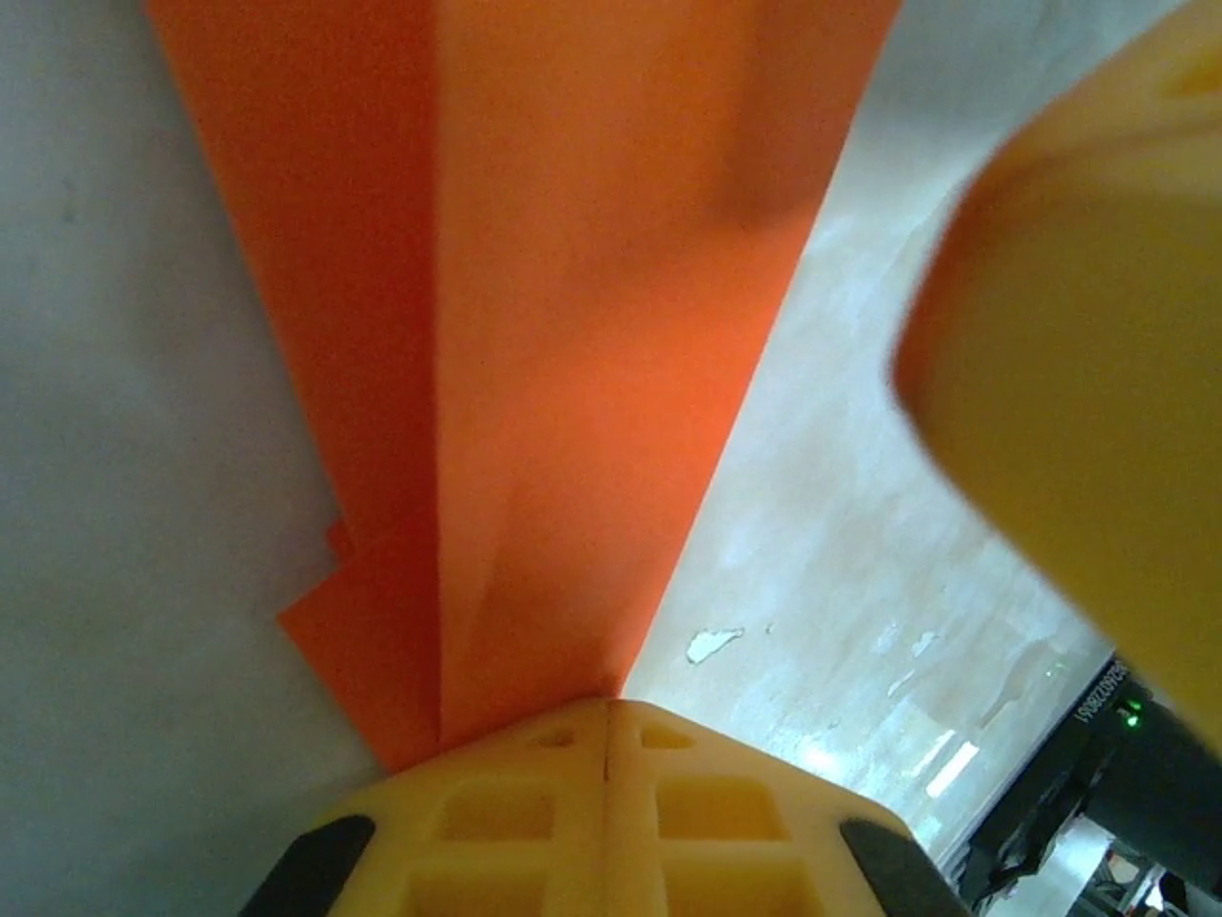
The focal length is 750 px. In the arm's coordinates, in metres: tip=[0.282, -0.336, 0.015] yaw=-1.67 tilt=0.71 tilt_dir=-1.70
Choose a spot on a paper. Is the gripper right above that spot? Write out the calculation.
Paper: at (575, 344)
Going straight down, the gripper lands at: (595, 730)
Error right in the picture ≈ -0.007 m
Error up in the picture ≈ 0.055 m
Picture right, in the arm's axes = (cos(yaw), sin(yaw)) = (cos(-1.67), sin(-1.67)) = (-0.099, -0.995)
Picture up, in the arm's axes = (-sin(yaw), cos(yaw)) = (0.995, -0.099)
Move = error right · picture right + error up · picture up = -0.007 · (-0.099, -0.995) + 0.055 · (0.995, -0.099) = (0.055, 0.002) m
Target = tip + move = (0.282, -0.336) + (0.055, 0.002) = (0.337, -0.334) m
Distance to move = √(0.055² + 0.002²) = 0.055 m
Lined up (within 0.02 m)? 0.055 ≥ 0.02, so no
